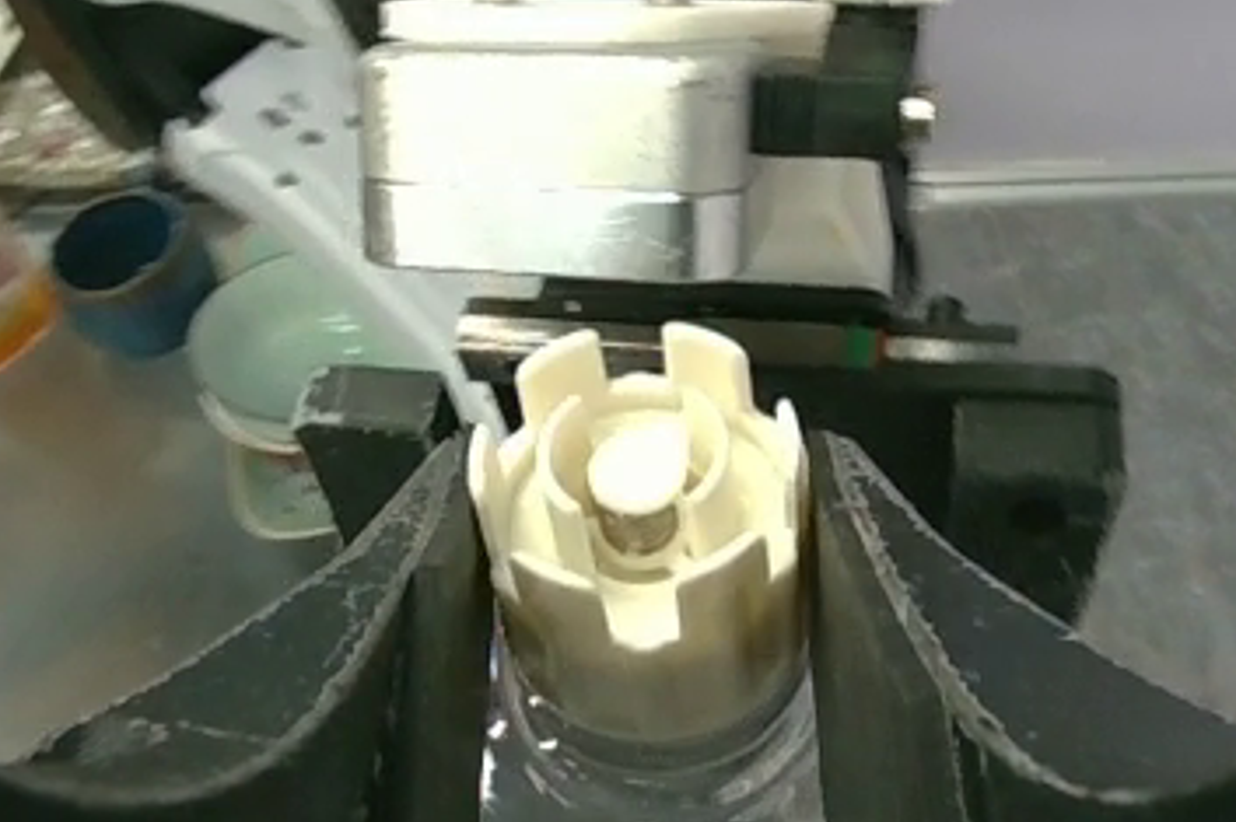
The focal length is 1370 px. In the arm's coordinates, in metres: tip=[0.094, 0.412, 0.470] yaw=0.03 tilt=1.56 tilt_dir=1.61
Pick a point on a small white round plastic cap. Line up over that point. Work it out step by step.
Small white round plastic cap: at (646, 494)
Spot straight below the gripper: (655, 470)
Error right in the image: about 0.002 m
Error up in the image: about -0.017 m
Image right, in the arm's axes = (cos(yaw), sin(yaw)) = (cos(0.03), sin(0.03)) = (1.000, 0.030)
Image up, in the arm's axes = (-sin(yaw), cos(yaw)) = (-0.030, 1.000)
Move = error right * image right + error up * image up = 0.002 * (1.000, 0.030) + (-0.017) * (-0.030, 1.000) = (0.003, -0.017) m
Target = tip + move = (0.094, 0.412) + (0.003, -0.017) = (0.097, 0.395) m
Length of the move = sqrt(0.003^2 + (-0.017)^2) = 0.017 m
Lined up already (within 0.02 m)? 0.017 < 0.02, so yes
